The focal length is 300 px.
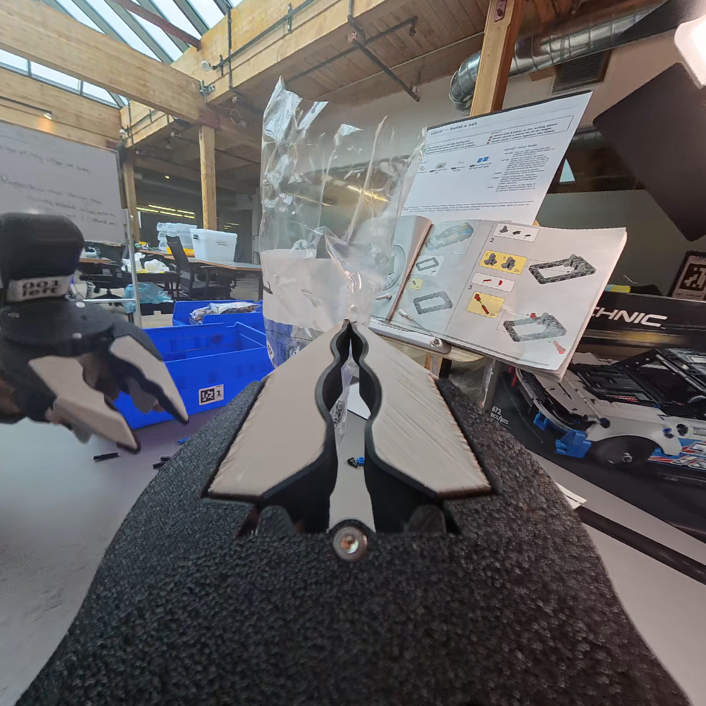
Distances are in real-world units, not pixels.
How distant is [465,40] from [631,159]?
14.970 ft

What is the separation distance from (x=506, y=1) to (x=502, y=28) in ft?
0.498

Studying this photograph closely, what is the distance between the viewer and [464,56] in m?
3.416

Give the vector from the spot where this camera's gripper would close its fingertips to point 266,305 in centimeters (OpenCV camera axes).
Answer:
(-4.7, -1.2, 0.8)

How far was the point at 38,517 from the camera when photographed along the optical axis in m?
0.289

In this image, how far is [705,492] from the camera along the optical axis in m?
0.329

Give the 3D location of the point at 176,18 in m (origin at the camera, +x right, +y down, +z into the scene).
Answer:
(-2.873, -5.433, 4.817)

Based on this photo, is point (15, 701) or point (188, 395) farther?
point (188, 395)

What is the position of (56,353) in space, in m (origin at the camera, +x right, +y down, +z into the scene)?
(-0.239, 0.001, 0.239)

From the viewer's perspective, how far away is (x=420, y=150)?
6.15 inches

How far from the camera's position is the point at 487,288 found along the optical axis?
0.417 m

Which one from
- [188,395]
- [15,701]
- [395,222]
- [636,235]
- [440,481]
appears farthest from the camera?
[636,235]

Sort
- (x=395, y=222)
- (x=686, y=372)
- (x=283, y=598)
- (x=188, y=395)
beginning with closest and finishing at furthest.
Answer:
(x=283, y=598) < (x=395, y=222) < (x=686, y=372) < (x=188, y=395)

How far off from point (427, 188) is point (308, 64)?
5131mm

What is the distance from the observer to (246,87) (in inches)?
169.58

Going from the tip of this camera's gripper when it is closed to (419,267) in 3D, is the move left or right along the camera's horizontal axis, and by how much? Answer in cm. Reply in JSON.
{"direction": "right", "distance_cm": 11.1}

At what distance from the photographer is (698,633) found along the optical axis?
0.803ft

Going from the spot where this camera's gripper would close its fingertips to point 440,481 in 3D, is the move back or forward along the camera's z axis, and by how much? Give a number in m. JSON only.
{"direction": "back", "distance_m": 0.087}

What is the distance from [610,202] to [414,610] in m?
3.996

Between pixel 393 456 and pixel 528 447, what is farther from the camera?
pixel 528 447

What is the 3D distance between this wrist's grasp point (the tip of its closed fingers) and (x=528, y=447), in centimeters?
47.0

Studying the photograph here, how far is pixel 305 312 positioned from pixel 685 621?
1.343 feet

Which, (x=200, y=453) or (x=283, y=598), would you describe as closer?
(x=283, y=598)

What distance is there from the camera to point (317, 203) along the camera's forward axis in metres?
0.147

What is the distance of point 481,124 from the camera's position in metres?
0.547

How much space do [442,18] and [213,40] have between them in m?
3.510

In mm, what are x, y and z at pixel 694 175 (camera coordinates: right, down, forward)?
(406, -210, 352)
